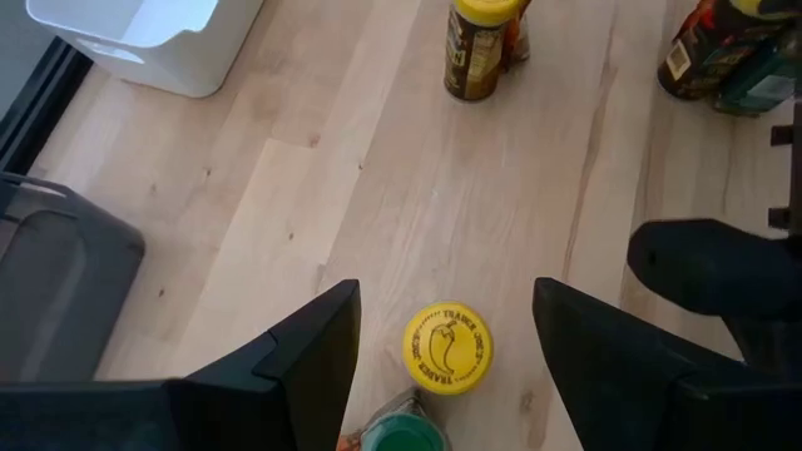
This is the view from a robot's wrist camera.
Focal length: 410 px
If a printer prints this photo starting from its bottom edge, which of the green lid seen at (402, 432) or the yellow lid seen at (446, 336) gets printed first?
The green lid.
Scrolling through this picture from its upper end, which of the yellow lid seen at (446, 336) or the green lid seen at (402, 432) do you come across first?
The yellow lid.
